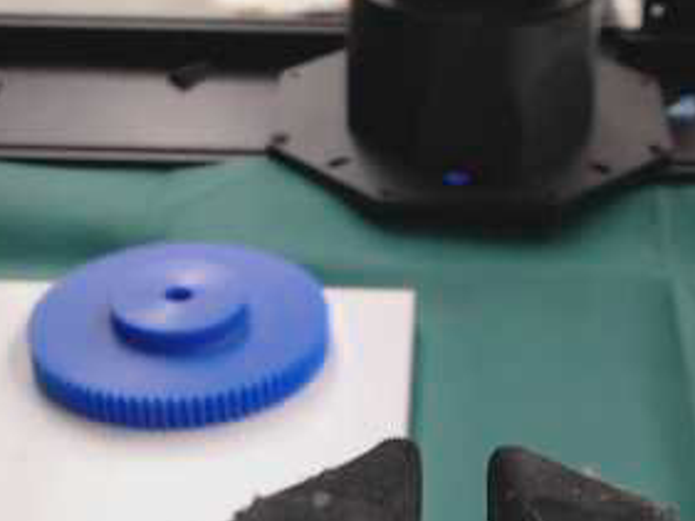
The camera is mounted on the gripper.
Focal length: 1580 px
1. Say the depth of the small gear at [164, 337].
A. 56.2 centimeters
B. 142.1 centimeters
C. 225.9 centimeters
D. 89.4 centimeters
A
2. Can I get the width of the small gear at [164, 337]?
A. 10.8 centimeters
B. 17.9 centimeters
A
